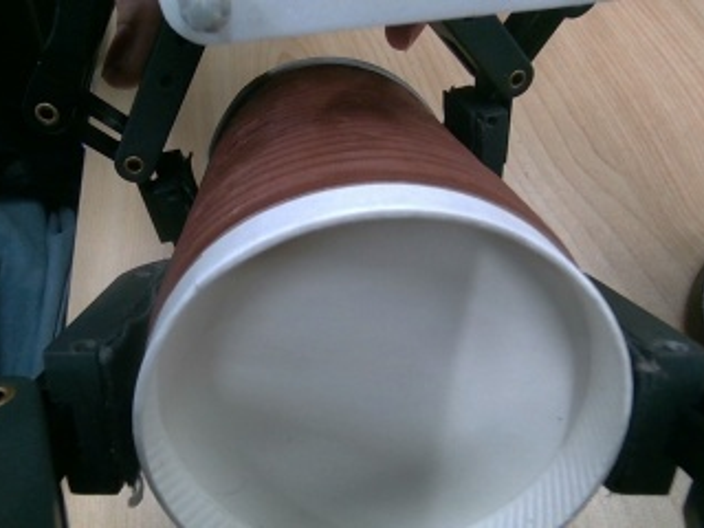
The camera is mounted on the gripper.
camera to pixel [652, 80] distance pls Depth: 23.5 centimeters.
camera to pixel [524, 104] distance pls Depth: 23.8 centimeters.
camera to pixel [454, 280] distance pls Depth: 6.1 centimeters.
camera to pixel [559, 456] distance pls Depth: 7.4 centimeters.
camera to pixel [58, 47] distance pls Depth: 10.3 centimeters.
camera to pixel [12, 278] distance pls Depth: 22.0 centimeters.
